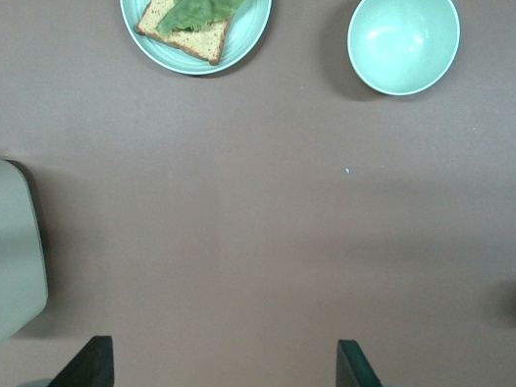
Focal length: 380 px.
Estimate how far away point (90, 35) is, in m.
0.52
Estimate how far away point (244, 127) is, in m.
0.54
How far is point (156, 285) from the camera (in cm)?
59.2
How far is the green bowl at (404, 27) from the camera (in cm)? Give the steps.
True span ≈ 13.4 cm
Edges: (347, 36), (459, 36)
Span in the image = 459 − 347 = 112 px
Distance = focal length × true span ÷ span in the image = 380 × 13.4 ÷ 112 = 45.5 cm
